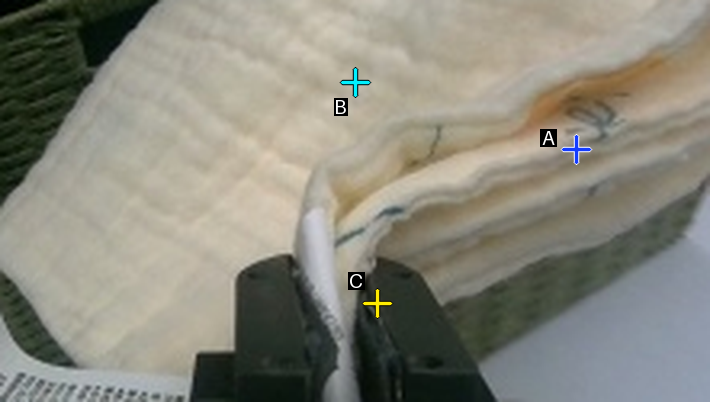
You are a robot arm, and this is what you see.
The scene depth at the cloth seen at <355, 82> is 14.9 cm.
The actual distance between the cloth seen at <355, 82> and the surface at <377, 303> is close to 6.9 cm.
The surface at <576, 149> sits 11.2 cm from the camera.
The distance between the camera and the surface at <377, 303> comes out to 9.1 cm.
